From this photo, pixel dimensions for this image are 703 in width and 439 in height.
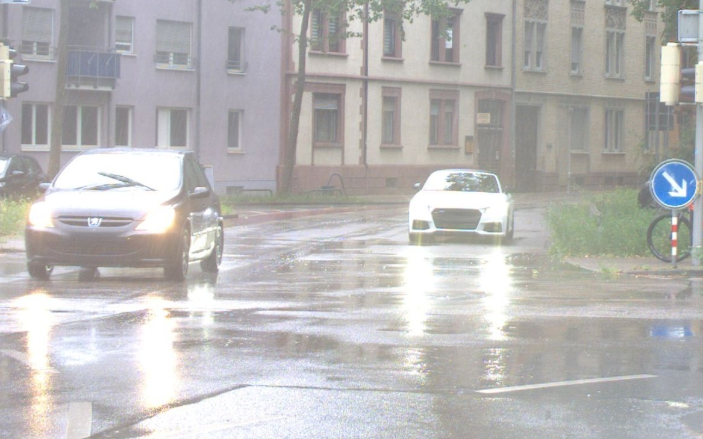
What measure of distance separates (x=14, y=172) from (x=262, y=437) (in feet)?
75.0

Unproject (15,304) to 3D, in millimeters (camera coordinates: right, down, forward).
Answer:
(-4884, 1225, 30258)

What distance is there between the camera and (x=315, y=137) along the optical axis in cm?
6787

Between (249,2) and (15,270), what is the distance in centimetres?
4106

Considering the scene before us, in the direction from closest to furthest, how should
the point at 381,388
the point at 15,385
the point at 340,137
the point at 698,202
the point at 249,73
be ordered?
1. the point at 381,388
2. the point at 698,202
3. the point at 15,385
4. the point at 249,73
5. the point at 340,137

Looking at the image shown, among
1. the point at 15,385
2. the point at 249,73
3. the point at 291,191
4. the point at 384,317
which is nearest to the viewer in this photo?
the point at 384,317

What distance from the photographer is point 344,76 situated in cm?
7508

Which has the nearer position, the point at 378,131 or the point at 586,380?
the point at 586,380

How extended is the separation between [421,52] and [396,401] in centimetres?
6815

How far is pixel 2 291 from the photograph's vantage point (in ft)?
99.3

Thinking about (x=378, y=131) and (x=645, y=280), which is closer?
(x=645, y=280)

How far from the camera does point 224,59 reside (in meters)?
69.4

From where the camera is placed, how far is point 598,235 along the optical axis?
108ft

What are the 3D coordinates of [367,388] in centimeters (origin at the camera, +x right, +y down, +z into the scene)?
(10, 101, 1245)

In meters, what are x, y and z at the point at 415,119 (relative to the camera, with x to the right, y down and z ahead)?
(2.47, -3.84, 79.46)

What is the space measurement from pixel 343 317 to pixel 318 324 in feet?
3.16

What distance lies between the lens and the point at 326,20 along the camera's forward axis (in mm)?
67049

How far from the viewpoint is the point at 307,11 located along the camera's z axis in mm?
73064

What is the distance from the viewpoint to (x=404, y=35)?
257ft

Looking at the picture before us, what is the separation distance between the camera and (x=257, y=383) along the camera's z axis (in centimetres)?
1271

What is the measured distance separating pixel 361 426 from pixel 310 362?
9.21 ft

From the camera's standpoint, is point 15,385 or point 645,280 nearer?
point 645,280

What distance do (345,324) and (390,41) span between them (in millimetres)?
61450
